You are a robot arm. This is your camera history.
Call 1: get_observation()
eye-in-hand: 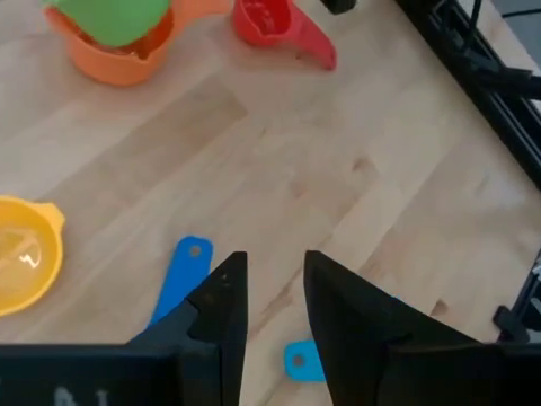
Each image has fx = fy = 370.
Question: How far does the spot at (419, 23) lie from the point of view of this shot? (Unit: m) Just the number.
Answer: 0.486

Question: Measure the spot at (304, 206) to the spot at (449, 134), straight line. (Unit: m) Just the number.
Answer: 0.241

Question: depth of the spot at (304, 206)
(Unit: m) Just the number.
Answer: 0.354

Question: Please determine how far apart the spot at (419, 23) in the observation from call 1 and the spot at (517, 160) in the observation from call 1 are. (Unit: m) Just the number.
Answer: 0.229

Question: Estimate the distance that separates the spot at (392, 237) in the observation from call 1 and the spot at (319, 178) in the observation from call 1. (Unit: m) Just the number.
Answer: 0.103

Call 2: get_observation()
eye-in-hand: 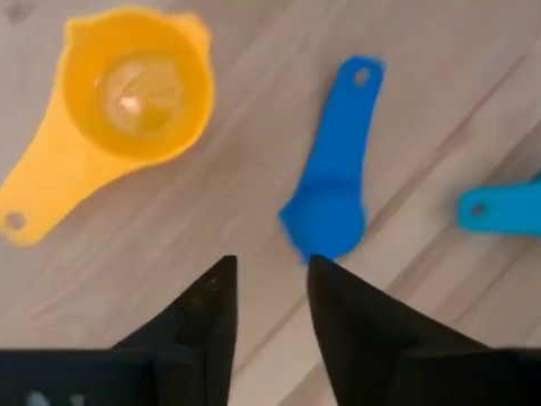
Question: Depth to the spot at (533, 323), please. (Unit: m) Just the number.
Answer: 0.323

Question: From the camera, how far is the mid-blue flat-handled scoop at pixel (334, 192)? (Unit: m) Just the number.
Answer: 0.232

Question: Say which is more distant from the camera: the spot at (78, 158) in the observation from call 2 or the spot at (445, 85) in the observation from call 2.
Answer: spot at (445, 85) in the observation from call 2

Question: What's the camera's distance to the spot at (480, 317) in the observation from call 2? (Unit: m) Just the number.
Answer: 0.306

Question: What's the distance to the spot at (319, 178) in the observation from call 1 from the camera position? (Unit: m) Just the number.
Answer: 0.370

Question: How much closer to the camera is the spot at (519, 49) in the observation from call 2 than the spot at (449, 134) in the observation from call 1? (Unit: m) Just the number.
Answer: 0.204

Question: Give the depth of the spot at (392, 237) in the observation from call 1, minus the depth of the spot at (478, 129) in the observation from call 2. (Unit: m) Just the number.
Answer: 0.123

